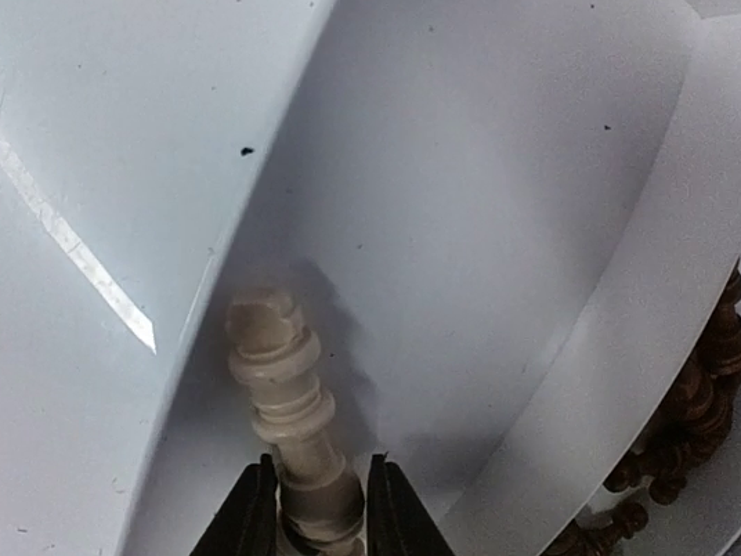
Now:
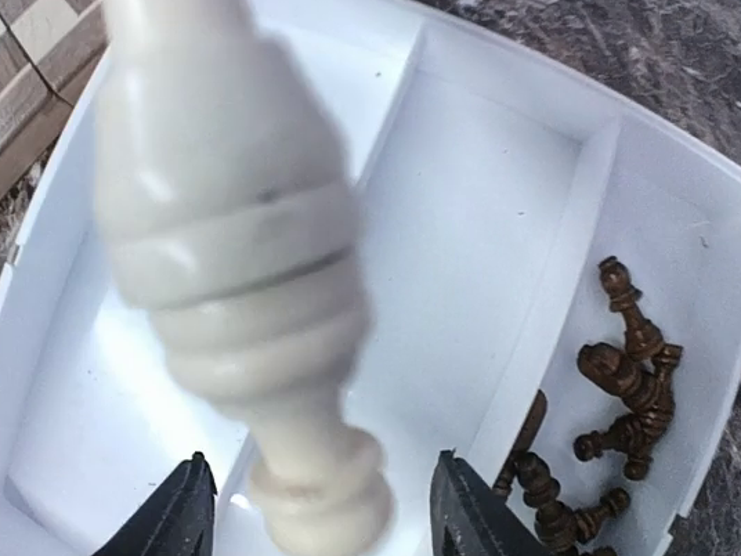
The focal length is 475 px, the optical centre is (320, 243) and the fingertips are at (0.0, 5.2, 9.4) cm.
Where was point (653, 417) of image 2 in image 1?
[707, 441]
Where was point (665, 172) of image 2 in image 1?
out of view
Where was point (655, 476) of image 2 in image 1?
[687, 505]
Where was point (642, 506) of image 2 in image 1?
[663, 536]
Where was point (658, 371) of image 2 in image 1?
[729, 384]
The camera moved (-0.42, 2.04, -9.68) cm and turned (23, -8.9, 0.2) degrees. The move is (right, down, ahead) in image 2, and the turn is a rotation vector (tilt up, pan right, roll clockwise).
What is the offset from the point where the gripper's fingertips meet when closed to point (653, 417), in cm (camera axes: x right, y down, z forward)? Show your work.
Match in image 1: (707, 441)
Lens distortion: too large to triangulate
Estimated depth ≈ 14.8 cm
Right of the camera ≈ 13.2 cm
Down from the camera ≈ 6.9 cm
From the fingertips = (right, down, depth) - fingertips = (13.2, 6.9, 14.8) - (0.0, 5.2, 9.4) = (13.2, 1.7, 5.4) cm
If I closed now, would that point be between the fingertips? no
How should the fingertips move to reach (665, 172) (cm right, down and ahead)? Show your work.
Match in image 1: out of view, so can't triangulate
Estimated depth ≈ 15.9 cm
Right of the camera ≈ 14.3 cm
Down from the camera ≈ -2.9 cm
From the fingertips = (right, down, depth) - fingertips = (14.3, -2.9, 15.9) - (0.0, 5.2, 9.4) = (14.3, -8.1, 6.5) cm
If I closed now, would that point be between the fingertips? no
